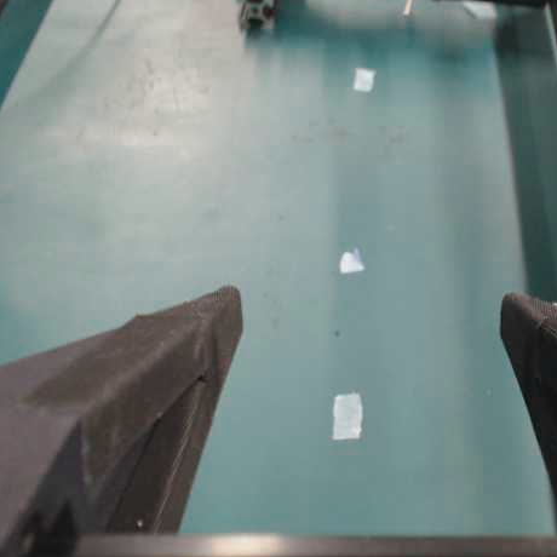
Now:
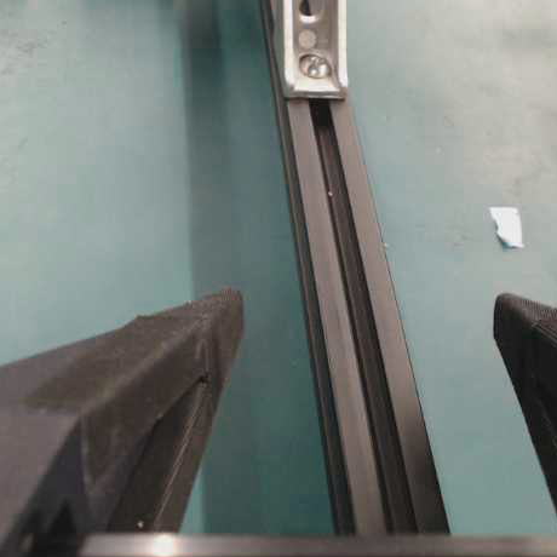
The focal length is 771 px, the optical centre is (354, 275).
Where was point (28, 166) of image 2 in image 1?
[408, 228]
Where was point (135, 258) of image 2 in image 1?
[488, 301]
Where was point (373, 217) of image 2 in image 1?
out of view
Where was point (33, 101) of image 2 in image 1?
[405, 179]
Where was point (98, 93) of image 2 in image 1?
[450, 175]
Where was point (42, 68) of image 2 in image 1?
[409, 154]
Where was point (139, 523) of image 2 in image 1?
on the gripper
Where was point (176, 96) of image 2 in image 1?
[505, 179]
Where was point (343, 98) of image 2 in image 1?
out of view
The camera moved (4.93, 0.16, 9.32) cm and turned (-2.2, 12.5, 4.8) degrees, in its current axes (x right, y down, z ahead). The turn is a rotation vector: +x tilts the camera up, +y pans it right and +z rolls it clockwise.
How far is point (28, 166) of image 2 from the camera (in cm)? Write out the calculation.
In image 1: (408, 228)
Lens distortion: small
With the camera's turn undone = (408, 228) rotated by (2.2, -12.5, -4.8) degrees = (233, 200)
Shift in x = 233 - 28 = 205 px
Pixels from centre = 233 - 354 = -121 px
Depth = (focal length × move right - pixels from centre × move ahead) / shift = (771 × 4.93 - (-121) × 9.32) / 205 = (3801.03 - (-1127.72)) / 205 = 4928.75 / 205 = 24.0 cm
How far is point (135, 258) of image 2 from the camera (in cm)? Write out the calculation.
In image 1: (488, 301)
Lens distortion: small
With the camera's turn undone = (488, 301) rotated by (2.2, -12.5, -4.8) degrees = (319, 267)
Shift in x = 319 - 135 = 184 px
Pixels from centre = 319 - 354 = -35 px
Depth = (focal length × move right - pixels from centre × move ahead) / shift = (771 × 4.93 - (-35) × 9.32) / 184 = (3801.03 - (-326.2)) / 184 = 4127.23 / 184 = 22.4 cm
